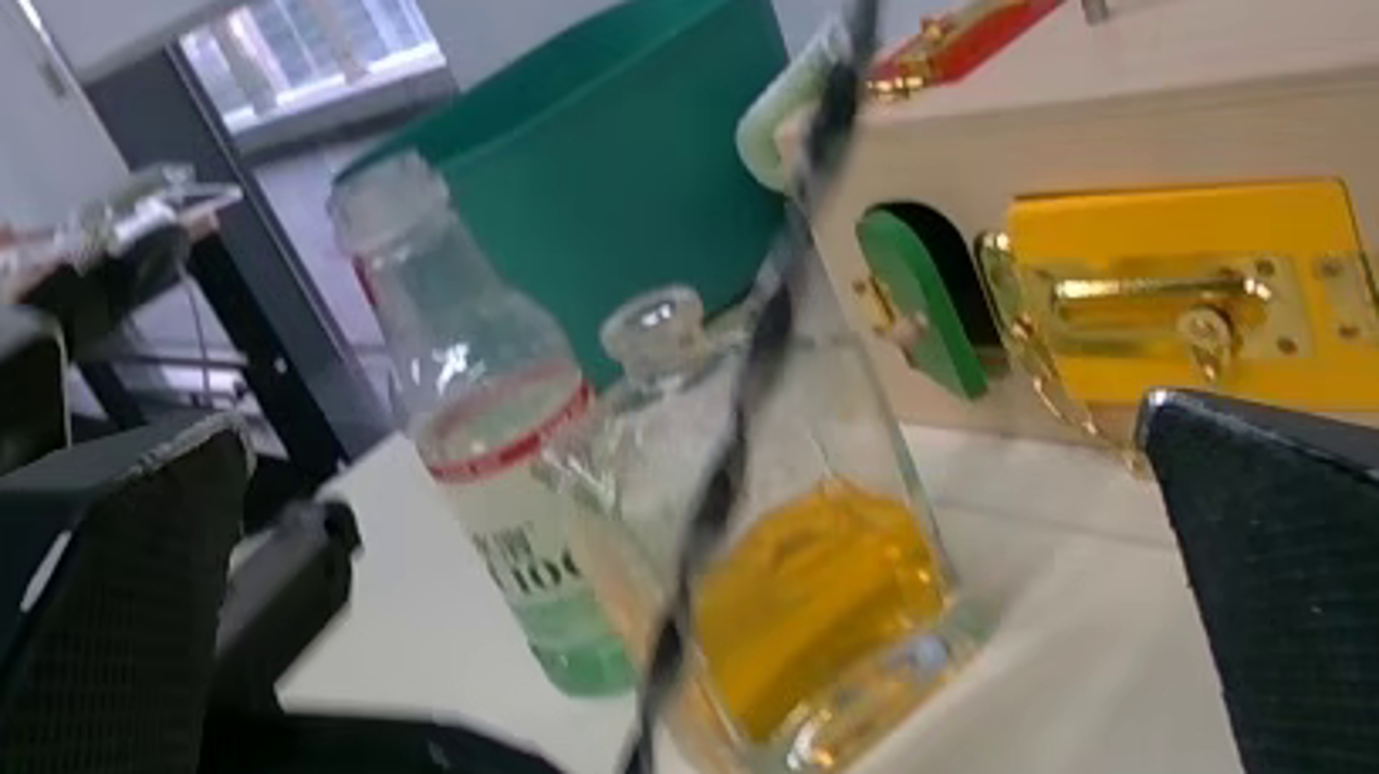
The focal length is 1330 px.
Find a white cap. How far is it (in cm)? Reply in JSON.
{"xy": [400, 190], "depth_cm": 41.4}
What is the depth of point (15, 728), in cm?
6.2
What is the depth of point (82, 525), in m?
0.072
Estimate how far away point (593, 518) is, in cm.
36.1
